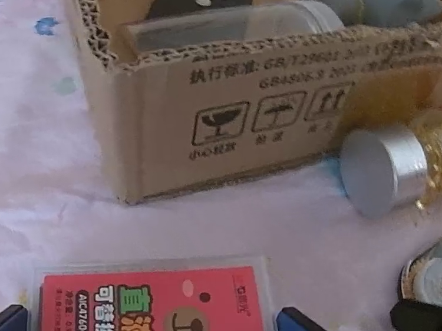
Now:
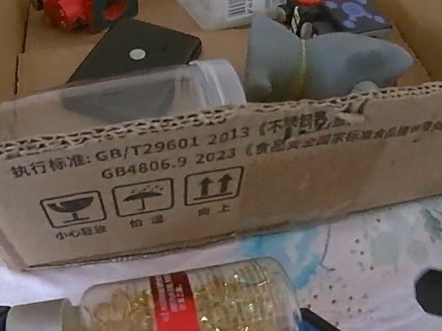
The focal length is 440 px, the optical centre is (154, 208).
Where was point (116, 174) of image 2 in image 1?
[270, 84]
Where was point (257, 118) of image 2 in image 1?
[376, 38]
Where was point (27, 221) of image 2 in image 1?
[175, 136]
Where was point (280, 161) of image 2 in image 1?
[378, 80]
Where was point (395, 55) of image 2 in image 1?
[432, 1]
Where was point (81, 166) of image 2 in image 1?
[249, 73]
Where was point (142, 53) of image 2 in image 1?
[207, 0]
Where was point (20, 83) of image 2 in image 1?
hidden
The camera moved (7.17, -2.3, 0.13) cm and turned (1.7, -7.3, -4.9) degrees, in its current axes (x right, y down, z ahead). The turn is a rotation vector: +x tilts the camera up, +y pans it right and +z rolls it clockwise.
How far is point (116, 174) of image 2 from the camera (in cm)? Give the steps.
Match in image 1: (270, 84)
Lens distortion: too large to triangulate
Depth by eye ~ 13.4 cm
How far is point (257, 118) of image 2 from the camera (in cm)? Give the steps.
Match in image 1: (376, 38)
Lens distortion: too large to triangulate
Depth by eye ~ 12.4 cm
